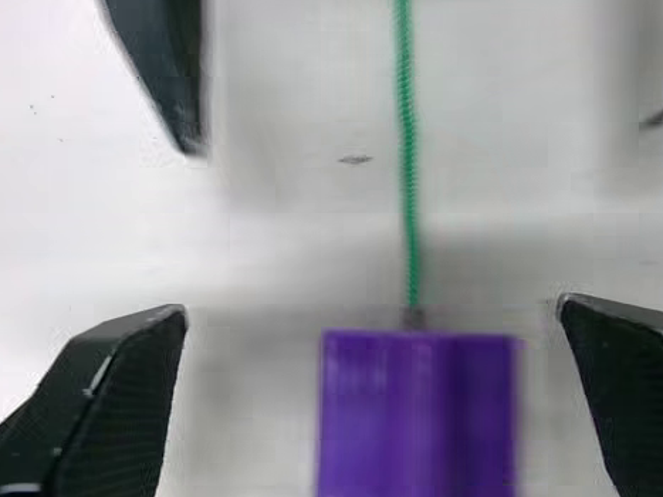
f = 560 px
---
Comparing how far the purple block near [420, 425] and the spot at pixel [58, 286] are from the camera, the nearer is the purple block near [420, 425].
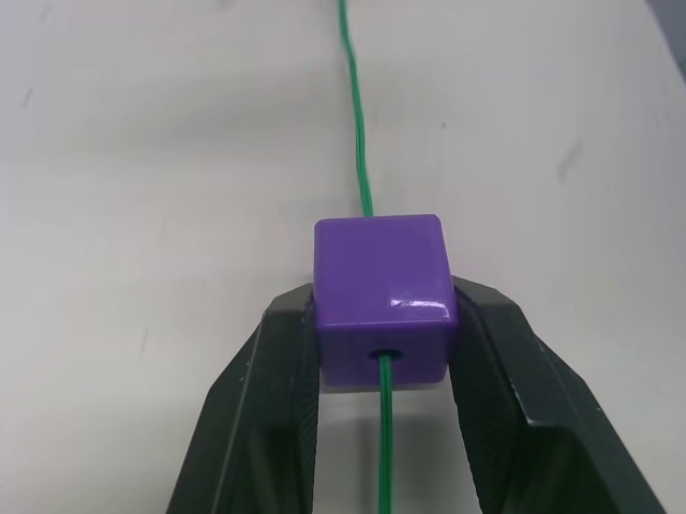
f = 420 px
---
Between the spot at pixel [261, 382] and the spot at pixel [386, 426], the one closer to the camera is the spot at pixel [261, 382].
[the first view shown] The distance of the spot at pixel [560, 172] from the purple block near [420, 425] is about 59 mm.
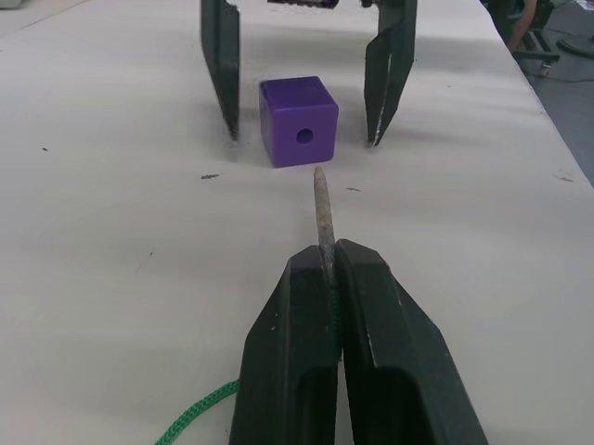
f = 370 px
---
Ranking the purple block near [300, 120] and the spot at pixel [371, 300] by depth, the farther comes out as the purple block near [300, 120].
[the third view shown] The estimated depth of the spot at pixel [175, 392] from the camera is 95 mm.
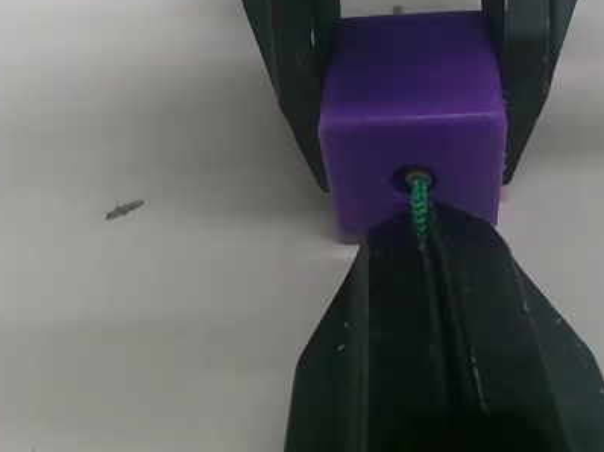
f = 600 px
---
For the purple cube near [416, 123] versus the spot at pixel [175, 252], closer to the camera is the purple cube near [416, 123].
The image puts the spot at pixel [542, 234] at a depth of 106 mm.
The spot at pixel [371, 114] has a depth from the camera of 90 mm.
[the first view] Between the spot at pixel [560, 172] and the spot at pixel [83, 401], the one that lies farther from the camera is the spot at pixel [560, 172].
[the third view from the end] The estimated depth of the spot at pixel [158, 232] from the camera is 126 mm.
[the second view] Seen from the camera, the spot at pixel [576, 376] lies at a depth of 63 mm.
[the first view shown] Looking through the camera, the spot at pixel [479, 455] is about 85 mm away.
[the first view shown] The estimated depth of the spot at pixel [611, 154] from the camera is 111 mm.
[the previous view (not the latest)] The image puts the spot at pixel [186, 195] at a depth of 151 mm.
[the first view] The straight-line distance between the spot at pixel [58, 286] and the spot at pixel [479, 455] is 86 mm.
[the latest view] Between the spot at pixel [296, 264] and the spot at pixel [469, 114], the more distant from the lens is the spot at pixel [296, 264].
